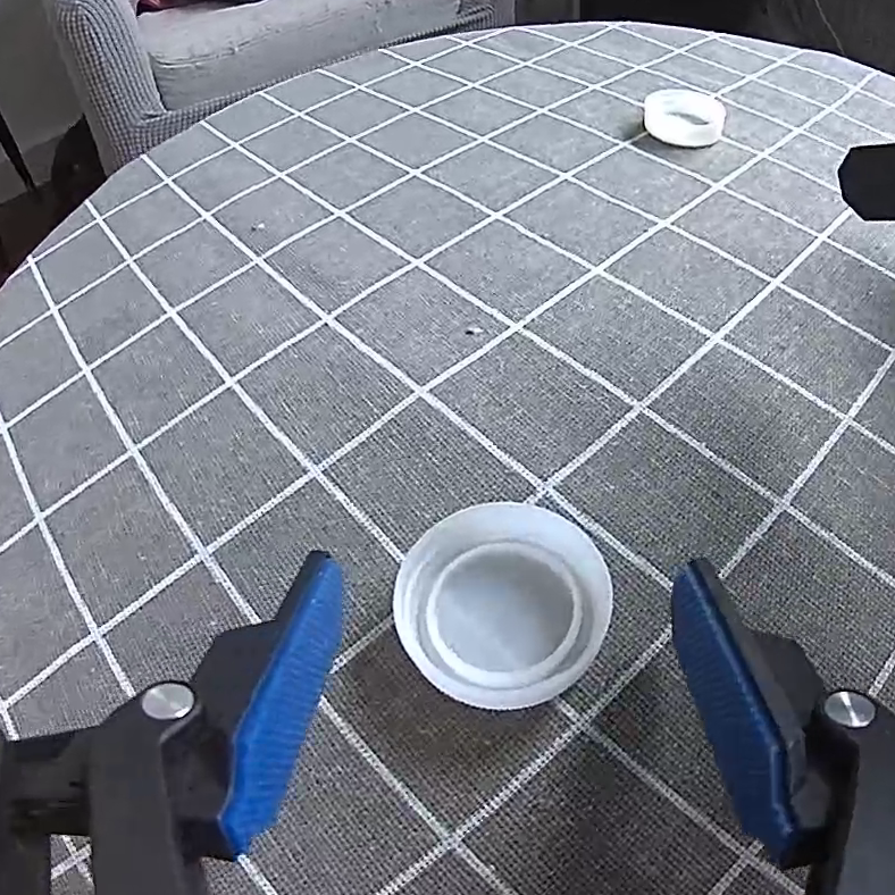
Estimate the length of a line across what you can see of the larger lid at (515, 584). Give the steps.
True size ~ 3.8 cm
Edge pixels: (442, 692), (562, 517)
Size in pixels = sqrt((562 - 442)**2 + (692 - 517)**2) = 212 px
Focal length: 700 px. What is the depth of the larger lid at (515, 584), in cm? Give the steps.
Distance = focal length * true size / size in pixels = 700 * 3.8 / 212 = 12.5 cm
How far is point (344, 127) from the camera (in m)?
0.265
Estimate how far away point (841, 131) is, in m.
0.252
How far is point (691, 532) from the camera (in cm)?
14.2
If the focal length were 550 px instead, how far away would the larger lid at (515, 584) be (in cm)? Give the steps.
Distance = focal length * true size / size in pixels = 550 * 3.8 / 212 = 9.9 cm
